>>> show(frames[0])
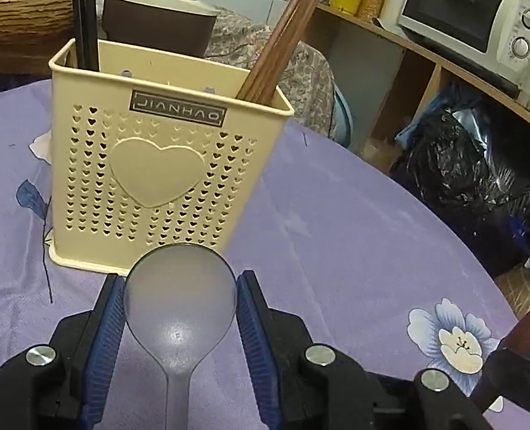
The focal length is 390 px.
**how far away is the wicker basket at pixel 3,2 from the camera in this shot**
The distance from the camera to the wicker basket at pixel 3,2 is 0.508 m.

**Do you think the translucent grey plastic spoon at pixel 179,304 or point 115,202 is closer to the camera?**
Between the translucent grey plastic spoon at pixel 179,304 and point 115,202, the one that comes first in depth is the translucent grey plastic spoon at pixel 179,304.

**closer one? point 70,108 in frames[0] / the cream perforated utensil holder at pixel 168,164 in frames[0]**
For point 70,108 in frames[0] versus the cream perforated utensil holder at pixel 168,164 in frames[0], closer to the camera is point 70,108 in frames[0].

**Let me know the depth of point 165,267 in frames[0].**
The range from the camera to point 165,267 in frames[0] is 0.121 m.

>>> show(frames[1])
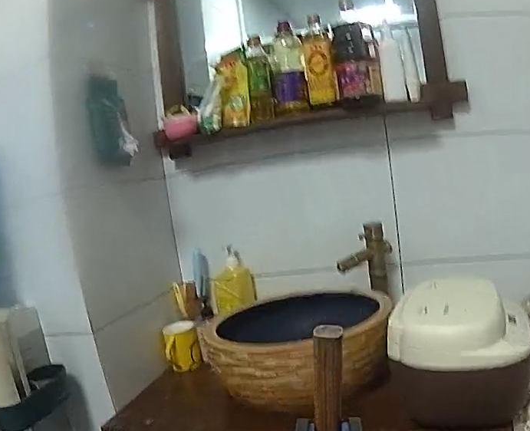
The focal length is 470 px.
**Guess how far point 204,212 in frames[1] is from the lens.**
Measured from the camera, point 204,212 in frames[1] is 1.239 m away.

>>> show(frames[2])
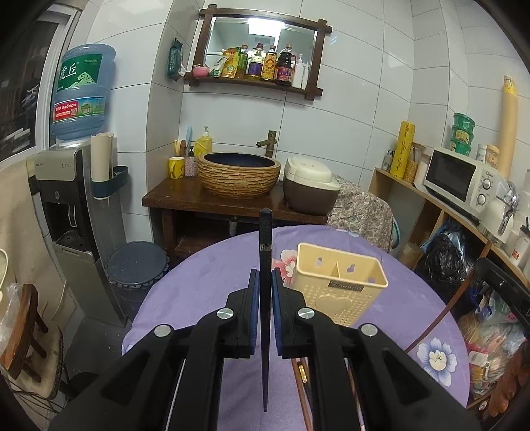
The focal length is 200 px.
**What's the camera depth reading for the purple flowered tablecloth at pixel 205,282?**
The camera's distance to the purple flowered tablecloth at pixel 205,282 comes out to 0.402 m.

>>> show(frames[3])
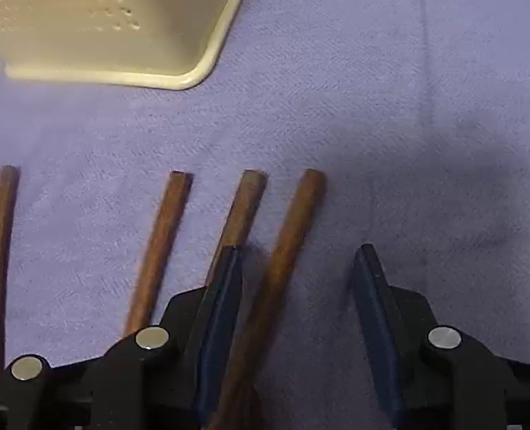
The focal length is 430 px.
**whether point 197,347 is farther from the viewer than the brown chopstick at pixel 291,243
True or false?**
False.

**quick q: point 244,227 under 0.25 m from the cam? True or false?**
True.

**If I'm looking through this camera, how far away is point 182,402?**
From where the picture was taken, point 182,402 is about 0.067 m away.

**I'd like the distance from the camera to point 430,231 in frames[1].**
The camera sees point 430,231 in frames[1] at a depth of 1.060 m.

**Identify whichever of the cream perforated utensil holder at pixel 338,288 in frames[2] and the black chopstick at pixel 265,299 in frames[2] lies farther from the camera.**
Of the cream perforated utensil holder at pixel 338,288 in frames[2] and the black chopstick at pixel 265,299 in frames[2], the camera is farther from the cream perforated utensil holder.

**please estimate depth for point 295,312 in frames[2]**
The range from the camera to point 295,312 in frames[2] is 0.078 m.

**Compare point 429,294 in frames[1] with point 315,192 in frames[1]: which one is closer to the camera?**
In the depth comparison of point 429,294 in frames[1] and point 315,192 in frames[1], the closer one is point 429,294 in frames[1].

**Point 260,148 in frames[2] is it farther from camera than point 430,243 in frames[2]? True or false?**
True.

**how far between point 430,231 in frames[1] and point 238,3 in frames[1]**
Point 430,231 in frames[1] and point 238,3 in frames[1] are 0.763 m apart.

